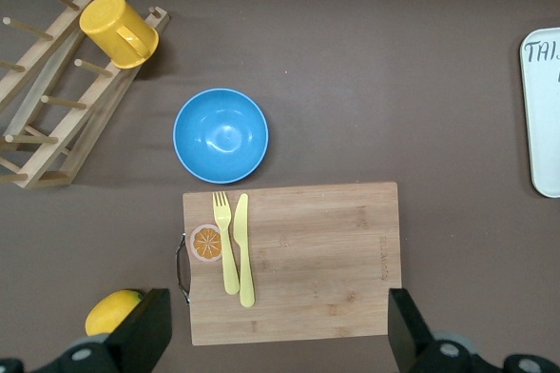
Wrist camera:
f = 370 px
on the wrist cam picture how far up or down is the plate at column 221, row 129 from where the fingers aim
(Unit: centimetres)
Up by 6.9 cm.
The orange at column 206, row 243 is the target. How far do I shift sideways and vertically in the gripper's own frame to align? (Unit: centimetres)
Left by 13.8 cm, down by 10.4 cm.
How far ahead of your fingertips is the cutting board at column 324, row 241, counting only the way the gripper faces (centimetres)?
~39.6 cm.
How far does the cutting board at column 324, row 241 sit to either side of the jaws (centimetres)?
Right by 4.2 cm.
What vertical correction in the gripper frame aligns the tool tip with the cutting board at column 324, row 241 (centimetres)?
Down by 10.2 cm.
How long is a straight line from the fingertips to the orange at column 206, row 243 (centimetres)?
~42.8 cm.
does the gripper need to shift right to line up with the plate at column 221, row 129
No.
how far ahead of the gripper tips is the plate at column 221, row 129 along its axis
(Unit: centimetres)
~40.9 cm.
